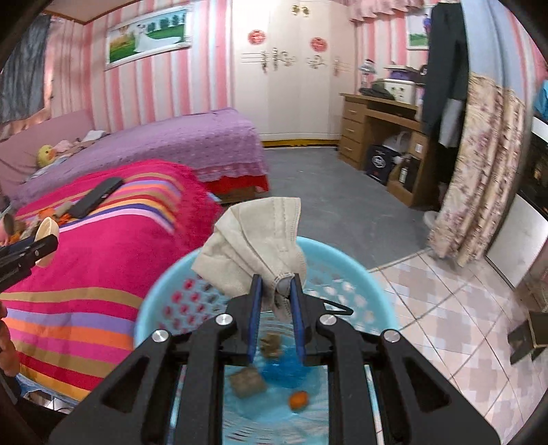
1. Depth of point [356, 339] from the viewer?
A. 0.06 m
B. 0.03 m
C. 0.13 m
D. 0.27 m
A
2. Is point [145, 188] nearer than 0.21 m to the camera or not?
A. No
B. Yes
A
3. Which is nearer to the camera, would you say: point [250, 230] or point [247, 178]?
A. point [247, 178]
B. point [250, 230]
B
